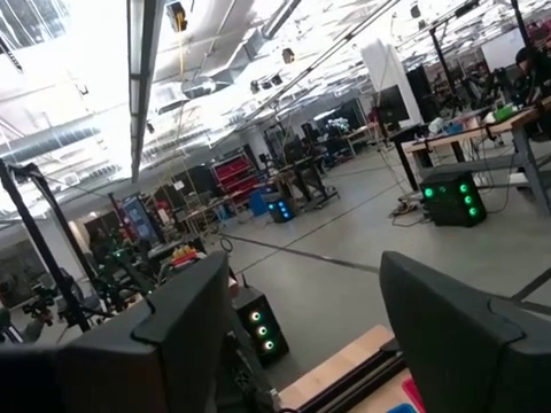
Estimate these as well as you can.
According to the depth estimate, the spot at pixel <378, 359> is 0.84 meters from the camera.
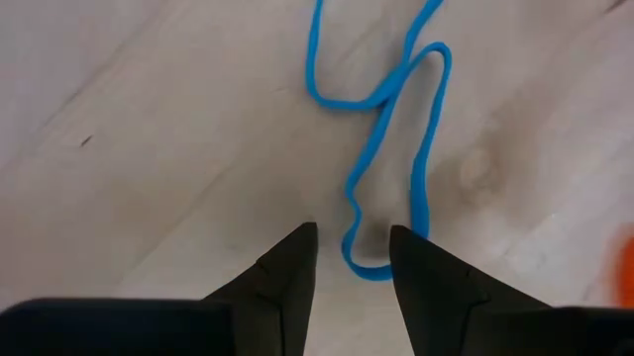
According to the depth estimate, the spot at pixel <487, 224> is 0.12 meters from the camera.
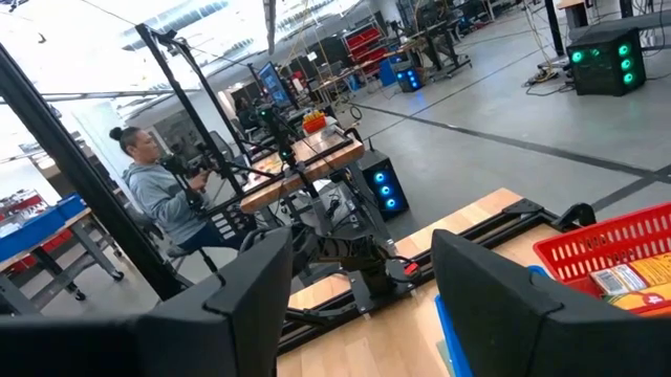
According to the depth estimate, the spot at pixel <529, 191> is 2.23 meters from the camera.
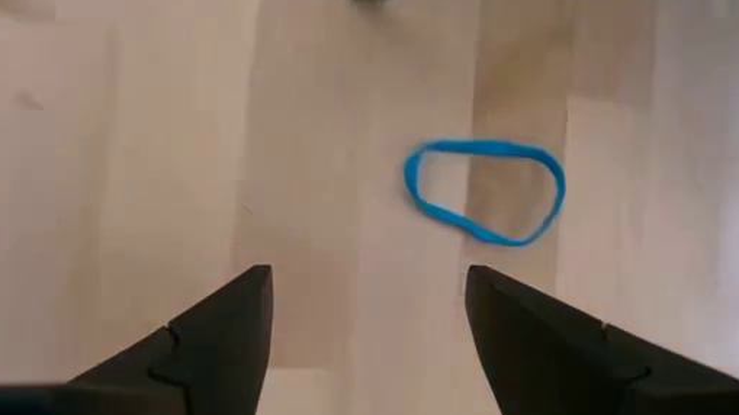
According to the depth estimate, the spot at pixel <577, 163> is 0.22 meters from the camera.
